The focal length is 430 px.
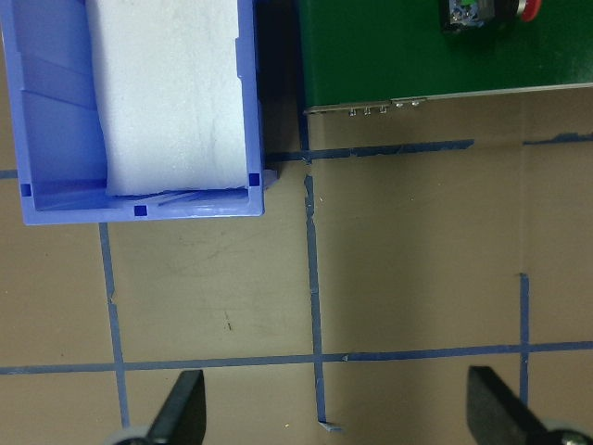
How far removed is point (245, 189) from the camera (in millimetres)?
454

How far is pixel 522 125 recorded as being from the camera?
0.47 metres

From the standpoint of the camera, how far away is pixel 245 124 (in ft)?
1.12

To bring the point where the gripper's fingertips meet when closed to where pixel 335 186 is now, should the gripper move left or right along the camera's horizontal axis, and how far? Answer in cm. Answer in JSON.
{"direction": "right", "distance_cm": 2.9}

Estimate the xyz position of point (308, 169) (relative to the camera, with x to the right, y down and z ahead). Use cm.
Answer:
(1.0, -6.2, 48.1)

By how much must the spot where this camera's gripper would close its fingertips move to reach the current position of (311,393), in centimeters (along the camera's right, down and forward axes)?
(0.3, 14.6, 35.6)

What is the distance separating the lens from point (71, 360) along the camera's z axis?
52.2 cm

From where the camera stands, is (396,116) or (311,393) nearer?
(396,116)

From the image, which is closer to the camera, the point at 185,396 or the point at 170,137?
the point at 185,396

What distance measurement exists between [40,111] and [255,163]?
7.66 inches

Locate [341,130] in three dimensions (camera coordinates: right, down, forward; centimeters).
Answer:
(4.7, -10.3, 47.4)

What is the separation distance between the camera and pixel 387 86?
0.40m

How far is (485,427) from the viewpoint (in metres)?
0.13

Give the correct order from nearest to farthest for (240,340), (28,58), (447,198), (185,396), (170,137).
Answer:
(185,396) → (28,58) → (170,137) → (447,198) → (240,340)

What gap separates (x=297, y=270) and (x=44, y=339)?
0.32m

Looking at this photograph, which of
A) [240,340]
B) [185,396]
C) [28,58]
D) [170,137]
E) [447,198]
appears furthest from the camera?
[240,340]

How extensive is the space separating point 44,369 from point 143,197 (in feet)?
0.86

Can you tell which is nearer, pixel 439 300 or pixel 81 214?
pixel 81 214

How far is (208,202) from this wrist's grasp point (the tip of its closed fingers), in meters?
0.24

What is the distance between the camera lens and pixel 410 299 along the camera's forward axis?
497mm

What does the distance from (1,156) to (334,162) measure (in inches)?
15.03

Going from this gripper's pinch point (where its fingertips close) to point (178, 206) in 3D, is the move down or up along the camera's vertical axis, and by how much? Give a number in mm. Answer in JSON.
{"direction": "up", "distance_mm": 72}

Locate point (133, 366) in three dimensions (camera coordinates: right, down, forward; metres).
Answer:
(-0.200, 0.173, 0.520)

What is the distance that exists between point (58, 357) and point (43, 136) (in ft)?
0.95

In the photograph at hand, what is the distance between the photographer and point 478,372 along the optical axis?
0.450 feet

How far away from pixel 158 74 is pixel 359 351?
37.9 cm

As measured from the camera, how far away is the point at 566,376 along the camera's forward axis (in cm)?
50.3
